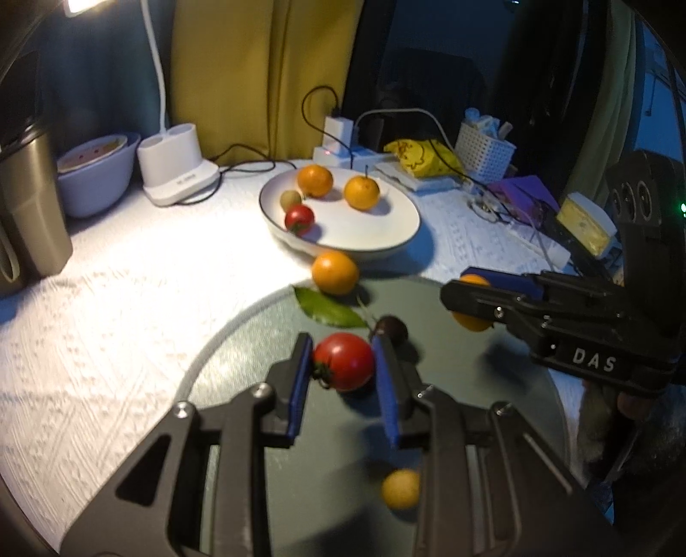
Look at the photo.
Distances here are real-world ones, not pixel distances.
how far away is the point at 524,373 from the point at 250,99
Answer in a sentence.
The direct distance between the point at 250,99 and the point at 524,373 works out to 0.465 metres.

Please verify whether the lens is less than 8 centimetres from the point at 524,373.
no

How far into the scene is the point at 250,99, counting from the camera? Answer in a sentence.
The point at 250,99 is at a depth of 0.297 metres.

